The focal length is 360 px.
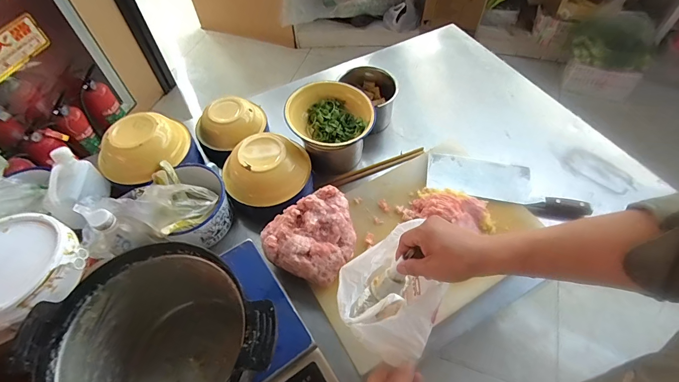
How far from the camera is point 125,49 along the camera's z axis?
1.88m

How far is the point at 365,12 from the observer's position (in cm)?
235.9

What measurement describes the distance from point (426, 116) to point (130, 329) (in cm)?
78.4

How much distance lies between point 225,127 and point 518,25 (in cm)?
200.5

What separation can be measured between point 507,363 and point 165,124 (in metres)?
1.41

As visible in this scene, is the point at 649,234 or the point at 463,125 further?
the point at 463,125

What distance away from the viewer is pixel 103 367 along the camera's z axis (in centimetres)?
46.3

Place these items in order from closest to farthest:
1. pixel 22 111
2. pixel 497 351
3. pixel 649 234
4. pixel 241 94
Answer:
pixel 649 234
pixel 497 351
pixel 22 111
pixel 241 94

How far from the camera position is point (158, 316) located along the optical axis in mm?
558

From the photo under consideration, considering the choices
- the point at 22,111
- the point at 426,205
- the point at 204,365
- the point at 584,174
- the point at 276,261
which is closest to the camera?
the point at 204,365

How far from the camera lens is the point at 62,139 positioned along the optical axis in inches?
61.16

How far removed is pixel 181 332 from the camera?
55.2cm

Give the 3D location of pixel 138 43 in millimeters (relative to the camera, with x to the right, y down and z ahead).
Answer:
(-1089, -795, 1929)

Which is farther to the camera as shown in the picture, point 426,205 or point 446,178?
point 446,178

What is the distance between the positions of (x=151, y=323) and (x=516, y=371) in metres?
1.32

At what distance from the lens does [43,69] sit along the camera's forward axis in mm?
1620

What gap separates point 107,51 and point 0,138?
2.063 feet

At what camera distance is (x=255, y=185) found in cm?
74.3

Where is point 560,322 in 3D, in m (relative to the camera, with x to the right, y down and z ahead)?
(0.813, 0.484, 1.312)

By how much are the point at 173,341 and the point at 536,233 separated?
1.748 ft

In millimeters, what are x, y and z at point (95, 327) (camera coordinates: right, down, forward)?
(-308, 172, 450)

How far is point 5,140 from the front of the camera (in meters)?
1.53

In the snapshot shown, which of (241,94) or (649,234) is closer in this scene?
(649,234)
